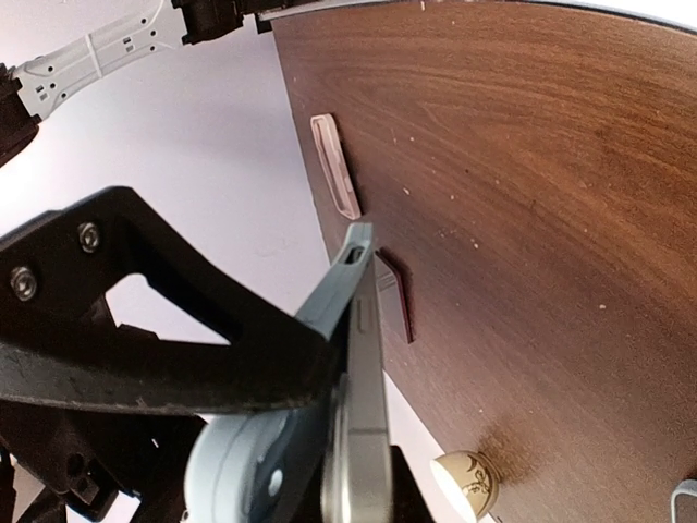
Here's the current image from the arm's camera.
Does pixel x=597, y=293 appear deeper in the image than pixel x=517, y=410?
No

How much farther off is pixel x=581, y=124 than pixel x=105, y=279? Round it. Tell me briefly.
Pixel x=581, y=124 is 3 in farther back.

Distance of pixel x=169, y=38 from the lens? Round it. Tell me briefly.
Depth: 12 in.

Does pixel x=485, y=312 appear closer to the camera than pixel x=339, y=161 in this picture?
Yes

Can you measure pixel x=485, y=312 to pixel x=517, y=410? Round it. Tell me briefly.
My estimate is 4 in.

